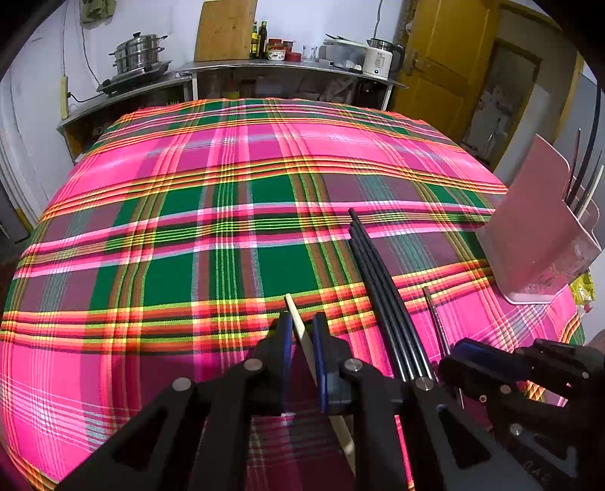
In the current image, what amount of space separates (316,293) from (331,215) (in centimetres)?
7.0

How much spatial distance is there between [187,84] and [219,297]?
1.058 metres

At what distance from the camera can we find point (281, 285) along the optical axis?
140 mm

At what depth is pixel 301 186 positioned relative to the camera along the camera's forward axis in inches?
7.64

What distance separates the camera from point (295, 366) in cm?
11.3

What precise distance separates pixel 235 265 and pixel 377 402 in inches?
4.46

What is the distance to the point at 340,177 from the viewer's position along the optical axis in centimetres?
21.0

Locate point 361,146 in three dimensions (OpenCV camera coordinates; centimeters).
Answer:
(7.8, -14.2, 26.2)

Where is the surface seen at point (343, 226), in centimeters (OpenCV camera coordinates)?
(3.4, -2.6, 17.6)

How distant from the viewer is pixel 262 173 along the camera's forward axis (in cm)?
20.0

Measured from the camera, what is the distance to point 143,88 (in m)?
0.603

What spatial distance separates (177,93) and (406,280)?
1.143m

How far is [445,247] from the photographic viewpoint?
17.9cm

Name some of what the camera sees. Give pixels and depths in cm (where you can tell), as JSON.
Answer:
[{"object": "plaid tablecloth", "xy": [227, 233], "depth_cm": 15.7}, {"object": "counter", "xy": [266, 64], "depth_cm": 75.3}, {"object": "pink utensil holder", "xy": [536, 233]}, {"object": "pale wooden chopstick", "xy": [296, 315]}]

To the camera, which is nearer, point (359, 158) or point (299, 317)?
point (299, 317)

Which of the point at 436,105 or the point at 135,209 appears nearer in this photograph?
the point at 135,209

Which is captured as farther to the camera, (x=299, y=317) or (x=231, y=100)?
(x=231, y=100)

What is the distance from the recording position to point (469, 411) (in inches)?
3.78
